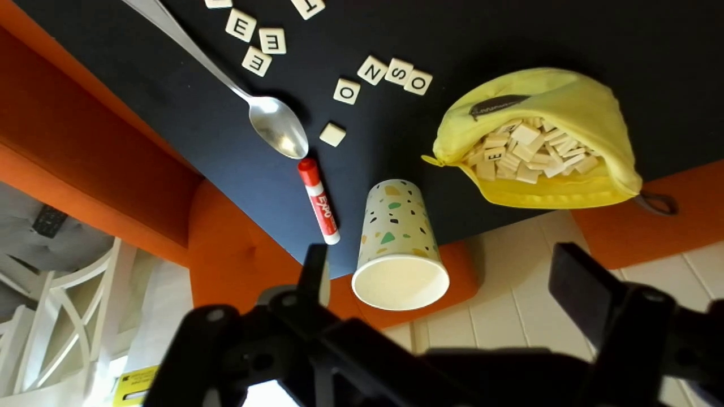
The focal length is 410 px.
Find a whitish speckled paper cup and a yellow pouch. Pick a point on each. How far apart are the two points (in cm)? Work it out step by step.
Whitish speckled paper cup: pixel (396, 226), depth ≈ 37.3 cm
Yellow pouch: pixel (543, 90), depth ≈ 32.2 cm
Difference across the image ≈ 15.4 cm
Depth difference = 37.3 − 32.2 = 5.1 cm
Total distance = √(difference across the image² + depth difference²) = √(15.4² + 5.1²) = 16.2 cm
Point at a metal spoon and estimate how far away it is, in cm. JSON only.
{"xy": [276, 124], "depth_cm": 36.8}
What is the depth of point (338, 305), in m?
0.725
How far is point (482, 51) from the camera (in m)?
0.331
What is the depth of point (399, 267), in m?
0.364
